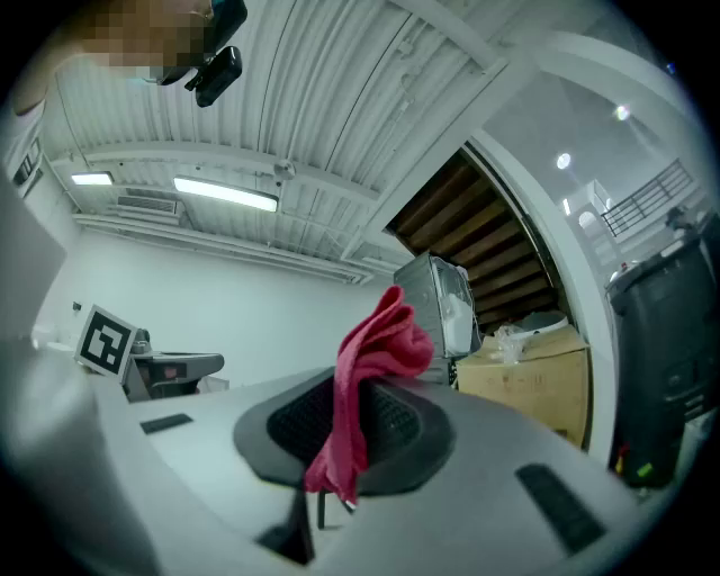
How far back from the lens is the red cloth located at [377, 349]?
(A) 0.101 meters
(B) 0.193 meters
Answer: A
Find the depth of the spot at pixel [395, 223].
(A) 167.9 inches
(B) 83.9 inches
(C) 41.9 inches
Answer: B
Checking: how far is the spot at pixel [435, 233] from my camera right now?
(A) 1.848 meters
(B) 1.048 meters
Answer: A
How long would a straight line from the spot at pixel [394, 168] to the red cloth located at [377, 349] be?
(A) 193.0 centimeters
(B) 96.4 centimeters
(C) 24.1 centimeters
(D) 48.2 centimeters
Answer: A
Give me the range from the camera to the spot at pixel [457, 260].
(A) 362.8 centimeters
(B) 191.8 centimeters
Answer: B
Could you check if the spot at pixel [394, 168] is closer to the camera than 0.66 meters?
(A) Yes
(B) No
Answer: B
